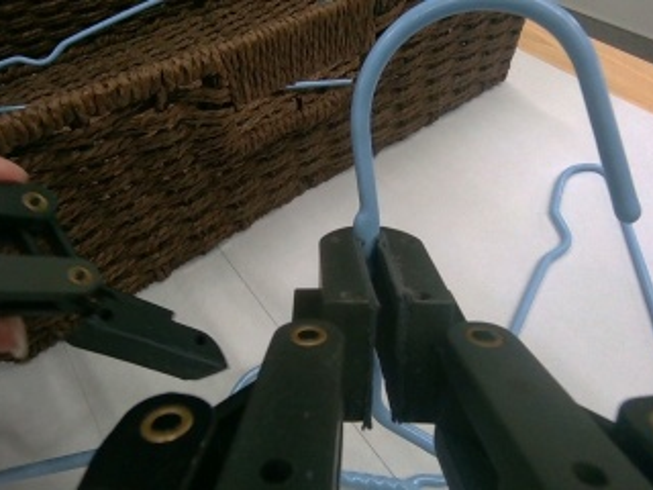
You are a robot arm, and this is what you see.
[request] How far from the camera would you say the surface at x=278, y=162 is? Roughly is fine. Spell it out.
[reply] two hundred forty-five millimetres
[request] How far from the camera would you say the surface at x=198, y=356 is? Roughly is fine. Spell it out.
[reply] one hundred thirty-four millimetres
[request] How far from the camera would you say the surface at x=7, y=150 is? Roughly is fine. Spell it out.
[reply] one hundred forty-six millimetres
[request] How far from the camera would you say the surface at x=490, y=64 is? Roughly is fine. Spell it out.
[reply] three hundred nine millimetres
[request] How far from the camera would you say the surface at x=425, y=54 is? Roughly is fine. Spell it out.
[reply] two hundred sixty-one millimetres
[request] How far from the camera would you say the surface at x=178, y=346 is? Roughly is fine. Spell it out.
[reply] one hundred thirty millimetres
